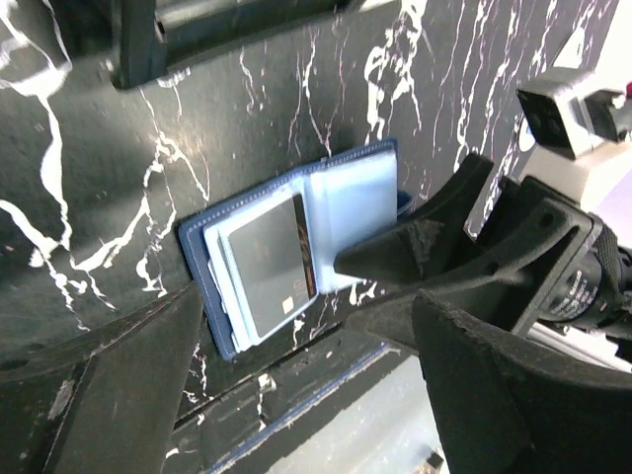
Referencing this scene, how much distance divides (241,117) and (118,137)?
0.201 feet

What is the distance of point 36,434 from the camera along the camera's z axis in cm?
6.1

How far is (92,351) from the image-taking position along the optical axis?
3.11 inches

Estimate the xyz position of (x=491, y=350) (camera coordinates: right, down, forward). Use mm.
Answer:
(39, 23, 82)

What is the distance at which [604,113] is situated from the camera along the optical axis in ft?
0.602

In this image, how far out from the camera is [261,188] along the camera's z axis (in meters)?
0.219

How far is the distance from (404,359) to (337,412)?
11.8 centimetres

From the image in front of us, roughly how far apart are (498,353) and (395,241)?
182mm

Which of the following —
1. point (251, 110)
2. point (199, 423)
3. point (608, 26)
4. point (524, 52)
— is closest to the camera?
point (251, 110)

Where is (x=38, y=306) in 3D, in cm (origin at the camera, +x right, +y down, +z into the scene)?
(-11.6, 2.9, 16.4)

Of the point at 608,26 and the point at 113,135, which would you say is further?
the point at 608,26

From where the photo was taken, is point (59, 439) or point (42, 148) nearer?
point (59, 439)

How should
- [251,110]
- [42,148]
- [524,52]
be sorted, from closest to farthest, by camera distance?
[42,148] → [251,110] → [524,52]

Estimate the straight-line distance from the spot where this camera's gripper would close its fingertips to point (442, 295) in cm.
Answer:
8.5

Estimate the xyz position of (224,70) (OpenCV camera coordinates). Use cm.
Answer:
(-4.0, -8.0, 18.2)

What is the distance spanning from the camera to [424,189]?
0.354 metres

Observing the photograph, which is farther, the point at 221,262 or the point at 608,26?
the point at 608,26

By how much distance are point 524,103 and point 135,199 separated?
0.694ft

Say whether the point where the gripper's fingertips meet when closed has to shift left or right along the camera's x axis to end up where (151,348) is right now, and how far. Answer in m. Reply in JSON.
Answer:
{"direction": "left", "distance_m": 0.040}

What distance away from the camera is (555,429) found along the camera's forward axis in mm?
60

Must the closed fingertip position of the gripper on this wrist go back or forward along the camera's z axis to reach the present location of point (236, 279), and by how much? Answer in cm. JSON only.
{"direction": "forward", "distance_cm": 7.0}

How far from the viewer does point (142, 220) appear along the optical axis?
182mm

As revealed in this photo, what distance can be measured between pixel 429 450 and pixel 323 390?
52.8cm

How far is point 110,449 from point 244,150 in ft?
0.509

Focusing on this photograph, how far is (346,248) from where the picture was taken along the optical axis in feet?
0.879

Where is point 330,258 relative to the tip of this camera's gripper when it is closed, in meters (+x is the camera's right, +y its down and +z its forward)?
(0.016, -0.006, 0.119)

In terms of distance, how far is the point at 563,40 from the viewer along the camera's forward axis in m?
0.451
